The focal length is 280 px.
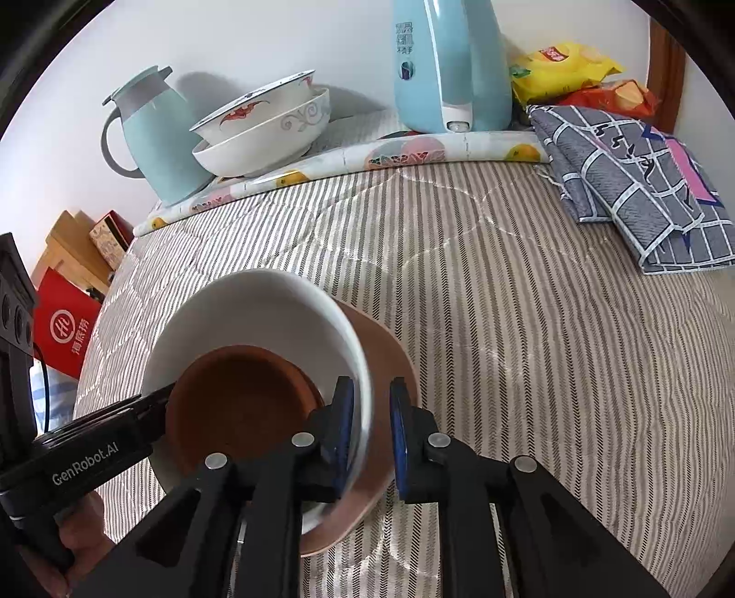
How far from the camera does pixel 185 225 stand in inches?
12.50

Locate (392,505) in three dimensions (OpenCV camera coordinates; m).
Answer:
(0.011, 0.105, 0.130)

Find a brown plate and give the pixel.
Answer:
[390, 359]

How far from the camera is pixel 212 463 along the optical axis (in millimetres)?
62

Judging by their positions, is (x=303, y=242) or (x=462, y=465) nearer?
(x=462, y=465)

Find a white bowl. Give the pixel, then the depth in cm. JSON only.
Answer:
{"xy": [257, 308], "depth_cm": 14.0}

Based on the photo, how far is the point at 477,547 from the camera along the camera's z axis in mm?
40

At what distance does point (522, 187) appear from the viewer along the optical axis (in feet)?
0.721

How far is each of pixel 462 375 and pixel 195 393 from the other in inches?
5.59

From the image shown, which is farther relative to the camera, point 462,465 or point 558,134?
point 558,134

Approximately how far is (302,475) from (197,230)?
0.344 metres

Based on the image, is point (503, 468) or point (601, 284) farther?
point (601, 284)

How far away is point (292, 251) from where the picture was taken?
0.235 metres

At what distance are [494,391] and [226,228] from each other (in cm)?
30.6

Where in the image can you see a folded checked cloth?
(633, 183)

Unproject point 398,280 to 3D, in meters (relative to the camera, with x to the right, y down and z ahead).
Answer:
(0.017, -0.023, 0.199)

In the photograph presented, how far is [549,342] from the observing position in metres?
0.154

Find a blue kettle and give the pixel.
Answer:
(449, 68)

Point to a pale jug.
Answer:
[156, 133]

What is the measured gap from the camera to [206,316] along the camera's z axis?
13.0 cm

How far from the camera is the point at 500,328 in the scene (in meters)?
0.166

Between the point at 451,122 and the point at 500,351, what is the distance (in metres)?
0.235

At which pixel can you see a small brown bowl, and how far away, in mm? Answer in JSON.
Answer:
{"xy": [239, 400], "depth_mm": 115}
